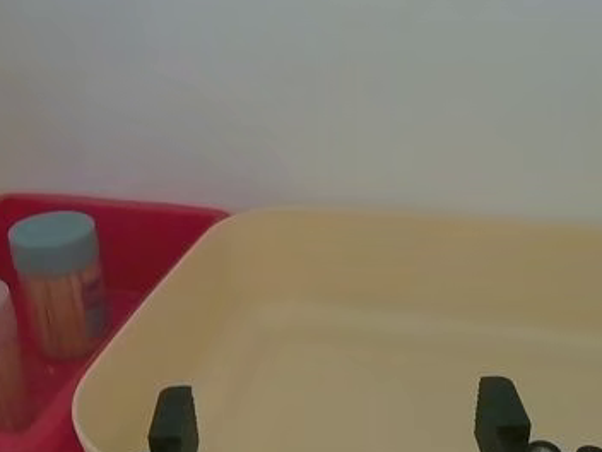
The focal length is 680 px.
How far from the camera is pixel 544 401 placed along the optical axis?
0.382 meters

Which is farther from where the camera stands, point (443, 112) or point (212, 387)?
point (443, 112)

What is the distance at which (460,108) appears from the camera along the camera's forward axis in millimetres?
420

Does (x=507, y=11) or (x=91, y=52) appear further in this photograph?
(x=91, y=52)

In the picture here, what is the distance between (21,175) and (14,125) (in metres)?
0.038

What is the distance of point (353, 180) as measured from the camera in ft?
1.482

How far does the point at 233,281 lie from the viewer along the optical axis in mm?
441

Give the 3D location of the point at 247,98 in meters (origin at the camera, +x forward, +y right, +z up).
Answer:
(0.446, -0.035, 0.083)

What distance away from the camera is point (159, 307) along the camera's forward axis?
0.346 metres

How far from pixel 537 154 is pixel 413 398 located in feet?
0.554

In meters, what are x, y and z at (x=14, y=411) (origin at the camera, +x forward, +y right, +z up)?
(0.342, -0.147, -0.095)

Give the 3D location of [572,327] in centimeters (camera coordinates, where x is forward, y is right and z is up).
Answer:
(42.9, 17.4, -6.6)

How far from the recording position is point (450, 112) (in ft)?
1.386

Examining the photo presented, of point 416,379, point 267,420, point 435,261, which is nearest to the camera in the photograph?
point 267,420

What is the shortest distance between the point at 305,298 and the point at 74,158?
19.5 centimetres

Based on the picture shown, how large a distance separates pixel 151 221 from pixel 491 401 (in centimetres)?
34.1

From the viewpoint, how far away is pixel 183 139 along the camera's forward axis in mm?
466

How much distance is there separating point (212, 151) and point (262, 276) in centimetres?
9.2

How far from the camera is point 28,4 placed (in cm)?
45.4

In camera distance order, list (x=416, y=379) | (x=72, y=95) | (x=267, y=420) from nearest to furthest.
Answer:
(x=267, y=420) < (x=416, y=379) < (x=72, y=95)

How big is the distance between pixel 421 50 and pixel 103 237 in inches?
9.87

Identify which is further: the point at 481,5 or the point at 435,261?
the point at 435,261

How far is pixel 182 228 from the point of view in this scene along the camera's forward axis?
462 millimetres
